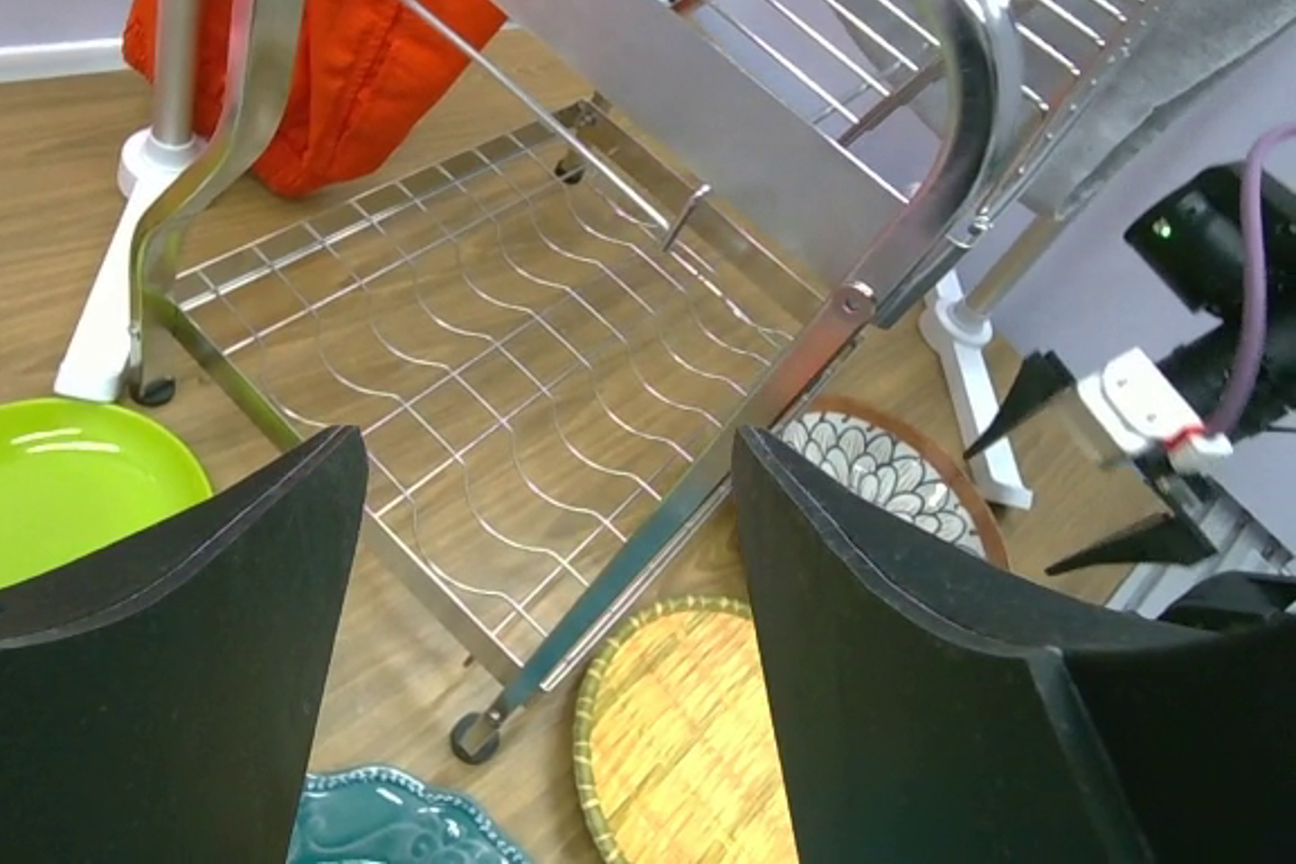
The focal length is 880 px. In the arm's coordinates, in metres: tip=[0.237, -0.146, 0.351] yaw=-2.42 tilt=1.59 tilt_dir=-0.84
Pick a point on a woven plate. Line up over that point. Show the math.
Woven plate: at (678, 768)
Going straight down, the gripper lands at: (304, 850)
Gap right in the picture ~ 0.182 m
Gap up in the picture ~ 0.049 m
Picture right, in the arm's axes = (cos(yaw), sin(yaw)) = (cos(-2.42), sin(-2.42)) = (-0.751, -0.661)
Picture up, in the arm's axes = (-sin(yaw), cos(yaw)) = (0.661, -0.751)
Move = gap right * picture right + gap up * picture up = 0.182 * (-0.751, -0.661) + 0.049 * (0.661, -0.751) = (-0.104, -0.157) m
Target = tip + move = (0.237, -0.146) + (-0.104, -0.157) = (0.133, -0.303) m
Distance to move = sqrt((-0.104)**2 + (-0.157)**2) = 0.188 m
Already lined up (within 0.02 m)? 0.188 >= 0.02, so no
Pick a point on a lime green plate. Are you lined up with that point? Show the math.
Lime green plate: at (23, 487)
Going straight down, the gripper lands at: (304, 850)
Gap right in the picture ~ -0.168 m
Gap up in the picture ~ 0.147 m
Picture right, in the arm's axes = (cos(yaw), sin(yaw)) = (cos(-2.42), sin(-2.42)) = (-0.751, -0.661)
Picture up, in the arm's axes = (-sin(yaw), cos(yaw)) = (0.661, -0.751)
Move = gap right * picture right + gap up * picture up = -0.168 * (-0.751, -0.661) + 0.147 * (0.661, -0.751) = (0.223, 0.001) m
Target = tip + move = (0.237, -0.146) + (0.223, 0.001) = (0.460, -0.145) m
Distance to move = sqrt(0.223**2 + 0.001**2) = 0.223 m
Lined up (within 0.02 m)? 0.223 >= 0.02, so no
